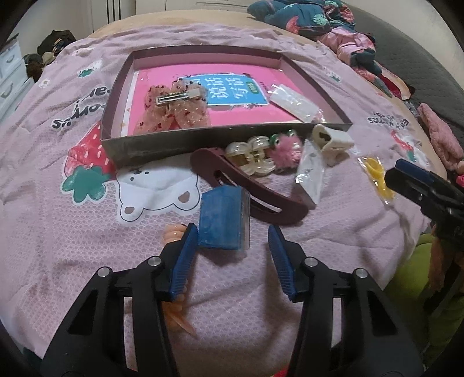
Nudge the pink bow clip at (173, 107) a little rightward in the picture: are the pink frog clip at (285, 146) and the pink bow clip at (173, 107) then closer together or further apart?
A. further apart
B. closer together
B. closer together
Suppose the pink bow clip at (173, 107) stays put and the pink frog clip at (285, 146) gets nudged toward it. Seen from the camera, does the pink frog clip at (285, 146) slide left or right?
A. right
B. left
B. left
